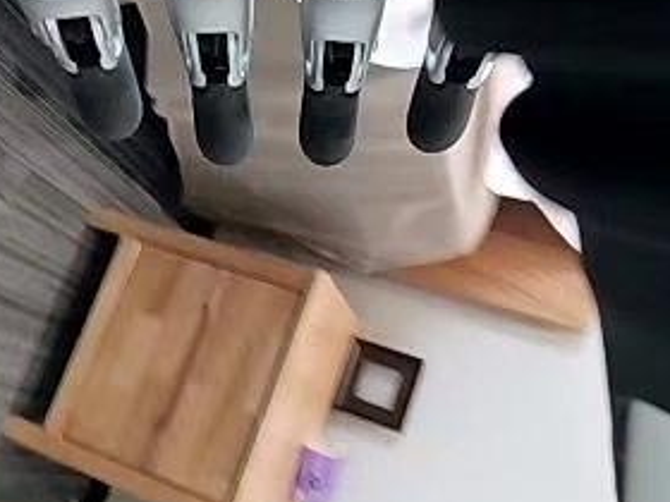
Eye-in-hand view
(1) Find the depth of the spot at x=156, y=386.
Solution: It's roughly 114 cm from the lens.
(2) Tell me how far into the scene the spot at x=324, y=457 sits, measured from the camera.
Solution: Its depth is about 134 cm.
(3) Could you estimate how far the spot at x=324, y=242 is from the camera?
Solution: The camera is 137 cm from the spot at x=324, y=242.
